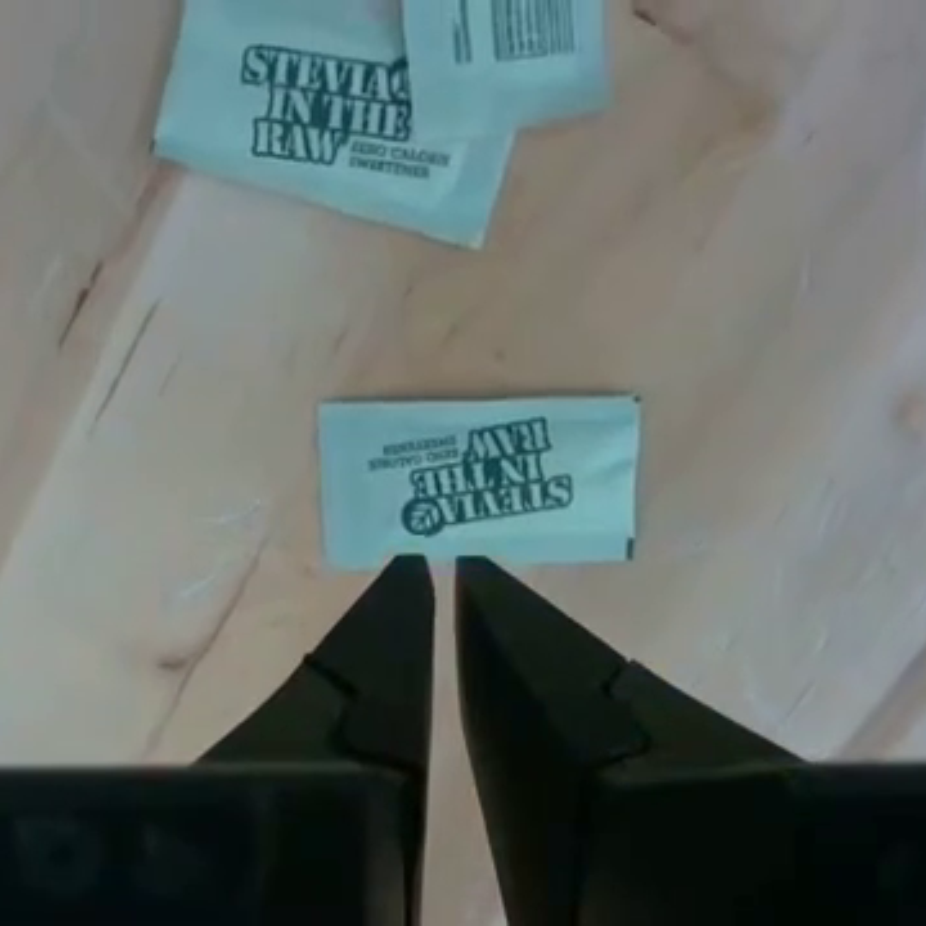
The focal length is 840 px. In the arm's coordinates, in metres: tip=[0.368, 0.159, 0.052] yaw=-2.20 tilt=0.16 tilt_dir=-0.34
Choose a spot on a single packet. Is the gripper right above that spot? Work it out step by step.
Single packet: at (479, 482)
Going straight down, the gripper lands at: (441, 494)
Offset right in the image ≈ 0.007 m
Offset up in the image ≈ 0.002 m
Image right, in the arm's axes = (cos(yaw), sin(yaw)) = (cos(-2.20), sin(-2.20)) = (-0.589, -0.808)
Image up, in the arm's axes = (-sin(yaw), cos(yaw)) = (0.808, -0.589)
Move = offset right × image right + offset up × image up = 0.007 × (-0.589, -0.808) + 0.002 × (0.808, -0.589) = (-0.003, -0.007) m
Target = tip + move = (0.368, 0.159) + (-0.003, -0.007) = (0.365, 0.152) m
Distance to move = √((-0.003)² + (-0.007)²) = 0.008 m
Lined up (within 0.02 m)? 0.008 < 0.02, so yes
